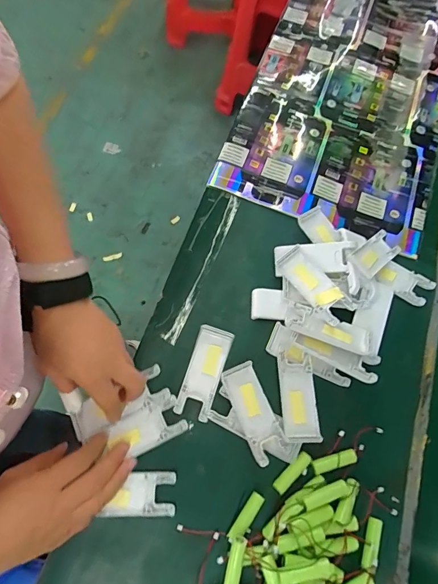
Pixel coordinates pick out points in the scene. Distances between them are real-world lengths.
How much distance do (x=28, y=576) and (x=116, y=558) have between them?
313 millimetres

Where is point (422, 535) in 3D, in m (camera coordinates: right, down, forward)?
(0.264, 0.315, 0.502)

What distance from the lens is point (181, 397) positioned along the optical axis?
43.7 centimetres

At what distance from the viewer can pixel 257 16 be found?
1.29m

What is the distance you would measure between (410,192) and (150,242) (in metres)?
0.93

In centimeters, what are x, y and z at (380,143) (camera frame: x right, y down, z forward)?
(25.4, -23.3, 61.0)

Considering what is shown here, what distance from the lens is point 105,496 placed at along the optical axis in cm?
37.7

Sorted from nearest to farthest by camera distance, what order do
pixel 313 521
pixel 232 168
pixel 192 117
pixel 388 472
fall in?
1. pixel 313 521
2. pixel 388 472
3. pixel 232 168
4. pixel 192 117

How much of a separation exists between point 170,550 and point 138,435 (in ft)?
0.38

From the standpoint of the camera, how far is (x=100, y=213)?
133.4cm

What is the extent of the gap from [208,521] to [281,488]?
0.271ft

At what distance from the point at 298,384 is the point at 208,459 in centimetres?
13.1

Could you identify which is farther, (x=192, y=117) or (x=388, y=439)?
(x=192, y=117)

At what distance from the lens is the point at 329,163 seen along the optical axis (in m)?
0.59

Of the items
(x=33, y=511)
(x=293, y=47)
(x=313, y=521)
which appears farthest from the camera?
(x=293, y=47)

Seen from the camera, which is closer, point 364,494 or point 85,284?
point 85,284

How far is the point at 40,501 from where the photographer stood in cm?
34.1

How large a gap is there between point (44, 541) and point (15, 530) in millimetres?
27

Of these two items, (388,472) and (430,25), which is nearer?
(388,472)

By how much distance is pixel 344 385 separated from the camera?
1.516 ft

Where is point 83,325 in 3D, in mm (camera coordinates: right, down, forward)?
(-129, 32, 370)

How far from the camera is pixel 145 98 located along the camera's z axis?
5.719ft

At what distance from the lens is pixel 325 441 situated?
1.417ft
